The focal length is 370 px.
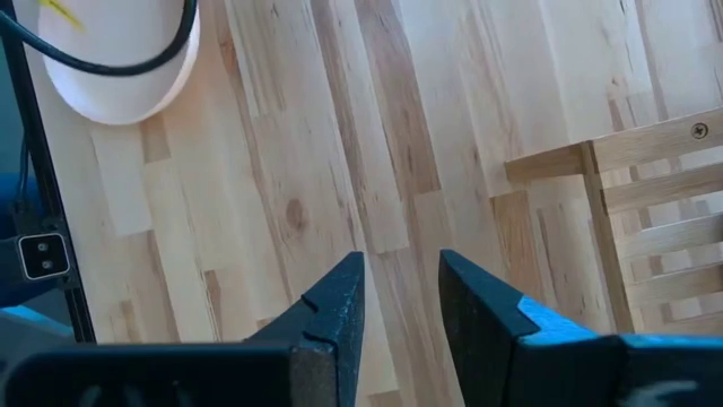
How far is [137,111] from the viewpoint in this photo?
391mm

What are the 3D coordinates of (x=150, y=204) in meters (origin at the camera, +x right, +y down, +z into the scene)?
(-0.236, -0.001, 0.395)

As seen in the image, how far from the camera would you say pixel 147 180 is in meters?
0.394

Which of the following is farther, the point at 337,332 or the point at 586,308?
the point at 586,308

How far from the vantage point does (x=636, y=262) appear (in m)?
0.203

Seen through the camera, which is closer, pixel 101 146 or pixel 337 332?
pixel 337 332

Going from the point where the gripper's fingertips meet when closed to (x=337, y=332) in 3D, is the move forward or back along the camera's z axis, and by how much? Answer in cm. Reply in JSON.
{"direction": "back", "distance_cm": 4.9}

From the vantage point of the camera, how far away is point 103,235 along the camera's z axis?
40.0 centimetres

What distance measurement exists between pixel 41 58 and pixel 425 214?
450mm

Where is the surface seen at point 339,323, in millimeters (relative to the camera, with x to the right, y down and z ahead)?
(-5, 21, 63)

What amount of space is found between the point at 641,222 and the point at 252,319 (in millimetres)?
355

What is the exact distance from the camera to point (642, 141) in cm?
20.0

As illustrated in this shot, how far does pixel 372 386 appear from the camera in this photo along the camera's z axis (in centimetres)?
38.7

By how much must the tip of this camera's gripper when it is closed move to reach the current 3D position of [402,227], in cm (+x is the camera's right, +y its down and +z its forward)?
(2.5, 0.5, 27.0)

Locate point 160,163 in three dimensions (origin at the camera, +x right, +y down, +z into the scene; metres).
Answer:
(-0.224, -0.045, 0.393)

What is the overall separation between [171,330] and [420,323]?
27.3 centimetres

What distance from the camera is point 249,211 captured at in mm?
388

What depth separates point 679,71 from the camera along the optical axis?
14.00 inches

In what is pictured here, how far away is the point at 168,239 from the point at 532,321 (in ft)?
1.354

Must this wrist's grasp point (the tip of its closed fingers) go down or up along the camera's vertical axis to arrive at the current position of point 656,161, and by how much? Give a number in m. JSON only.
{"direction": "up", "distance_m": 0.042}

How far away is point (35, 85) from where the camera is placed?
39.7 cm

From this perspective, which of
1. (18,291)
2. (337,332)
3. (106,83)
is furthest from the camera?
(106,83)

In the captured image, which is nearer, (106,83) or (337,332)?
(337,332)

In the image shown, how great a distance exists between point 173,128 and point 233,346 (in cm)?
41.6

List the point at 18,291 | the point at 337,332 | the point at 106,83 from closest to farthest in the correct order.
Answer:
the point at 337,332
the point at 18,291
the point at 106,83

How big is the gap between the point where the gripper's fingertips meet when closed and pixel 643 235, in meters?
0.170

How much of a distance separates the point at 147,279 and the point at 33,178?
16.7 centimetres
